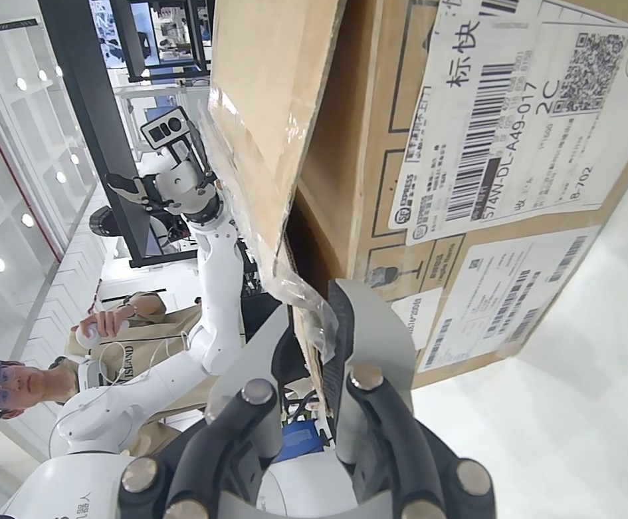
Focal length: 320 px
- Can you tell how far the spot at pixel x=154, y=478 is from the camera?
- 0.062 m
- Compute the depth of the spot at pixel x=544, y=66 in camera coordinates.
- 0.106 m
- In terms of depth, which comes first from the camera: the spot at pixel x=223, y=340 or the spot at pixel x=527, y=434?
- the spot at pixel x=527, y=434
- Depth check: which is nearer the camera, the spot at pixel x=583, y=111 or the spot at pixel x=125, y=316?
- the spot at pixel x=583, y=111
